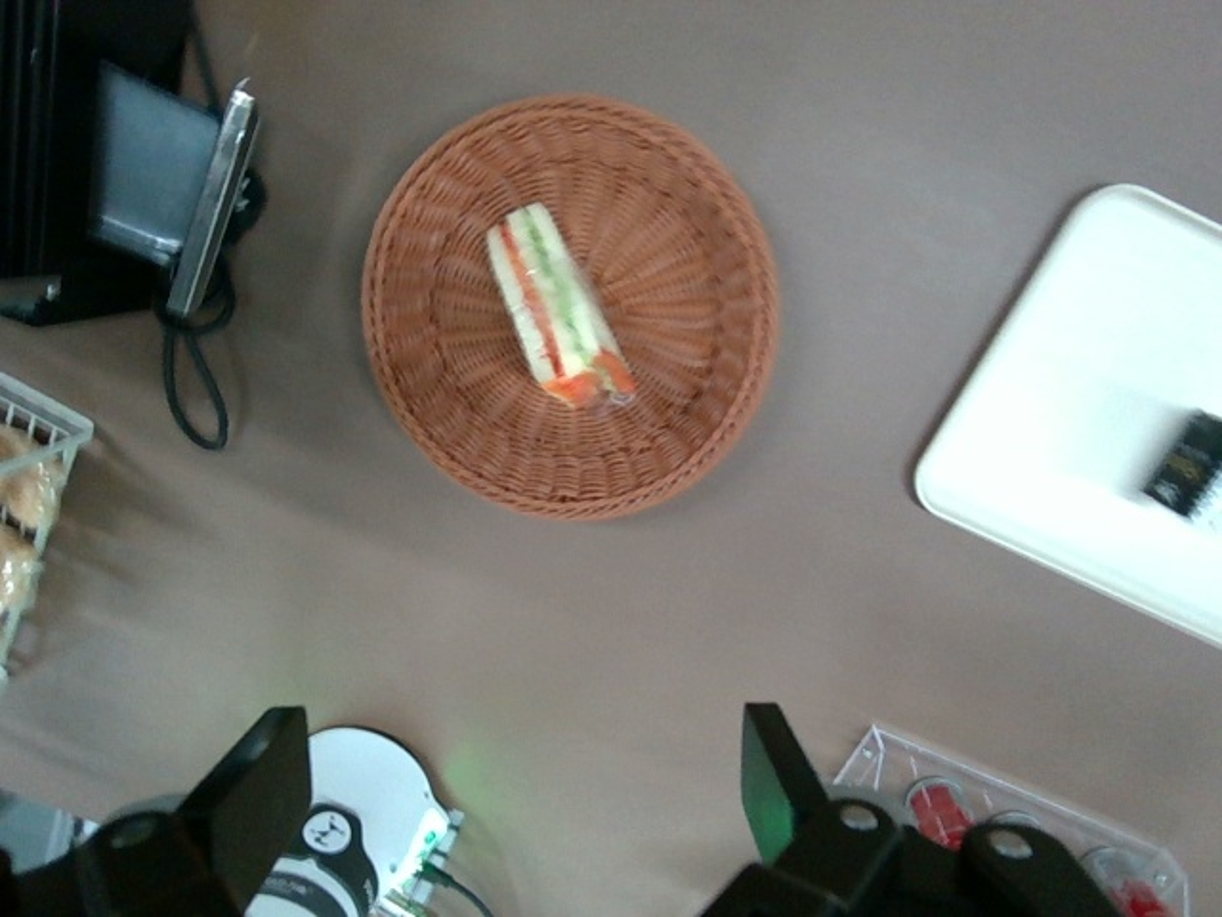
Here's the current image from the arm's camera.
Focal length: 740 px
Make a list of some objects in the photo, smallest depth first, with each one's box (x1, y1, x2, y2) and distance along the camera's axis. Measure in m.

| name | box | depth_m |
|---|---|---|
| wrapped sandwich | [487, 203, 636, 407] | 0.455 |
| black metal device | [0, 0, 191, 325] | 0.471 |
| round wicker basket | [363, 96, 777, 520] | 0.533 |
| white tray | [915, 185, 1222, 646] | 0.566 |
| wrapped bread | [0, 424, 65, 531] | 0.605 |
| white plastic basket | [0, 373, 94, 684] | 0.617 |
| wrapped bread | [0, 525, 40, 611] | 0.621 |
| clear plastic bin | [831, 726, 1191, 917] | 0.669 |

